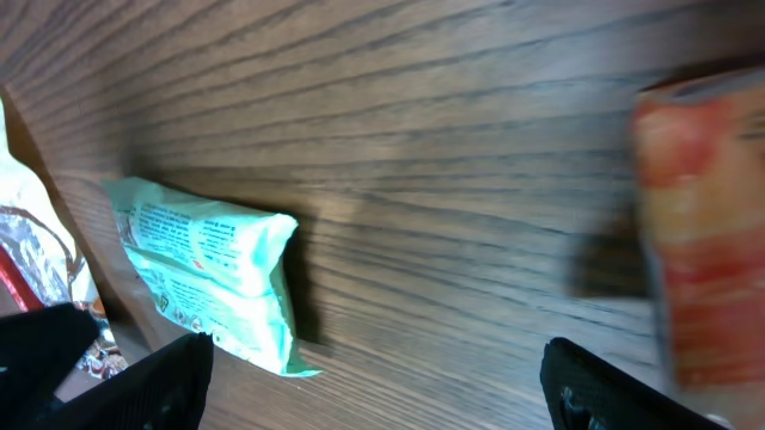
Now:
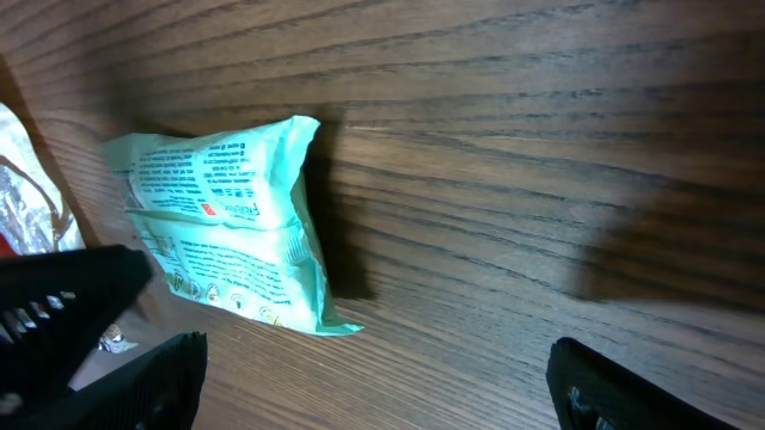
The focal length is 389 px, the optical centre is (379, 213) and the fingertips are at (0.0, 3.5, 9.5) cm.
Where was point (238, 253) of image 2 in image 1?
[220, 302]
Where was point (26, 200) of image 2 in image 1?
[45, 247]
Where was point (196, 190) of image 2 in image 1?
[189, 249]
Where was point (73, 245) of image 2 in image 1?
[84, 285]
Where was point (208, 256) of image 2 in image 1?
[194, 296]
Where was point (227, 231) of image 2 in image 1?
[213, 285]
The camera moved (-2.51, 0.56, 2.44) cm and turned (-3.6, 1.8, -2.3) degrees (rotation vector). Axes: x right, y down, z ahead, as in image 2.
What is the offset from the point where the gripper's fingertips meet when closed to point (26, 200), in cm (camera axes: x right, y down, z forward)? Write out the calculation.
In image 1: (45, 247)
Lens distortion: small
Corrected for the turn = (45, 247) rotated by (3.6, -1.8, 2.3) degrees = (23, 209)
Disparity in y = 209 - 200 = 9 px, too small to triangulate
Estimated depth ~ 24.2 cm
Right of the camera ~ -22.2 cm
Down from the camera ~ -0.8 cm
Offset = (right, down, depth) - fingertips = (-22.2, -0.8, 24.2) - (0.0, 3.5, 9.5) = (-22.2, -4.3, 14.7) cm
Between the fingers? no
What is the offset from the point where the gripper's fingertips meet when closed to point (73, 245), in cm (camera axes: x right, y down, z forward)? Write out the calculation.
In image 1: (84, 285)
Lens distortion: small
Corrected for the turn = (84, 285) rotated by (3.6, -1.8, 2.3) degrees = (65, 249)
Disparity in x = 65 - 73 = -8 px, too small to triangulate
Estimated depth ~ 24.8 cm
Right of the camera ~ -19.8 cm
Down from the camera ~ 2.1 cm
Offset = (right, down, depth) - fingertips = (-19.8, 2.1, 24.8) - (0.0, 3.5, 9.5) = (-19.8, -1.4, 15.3) cm
Between the fingers? no
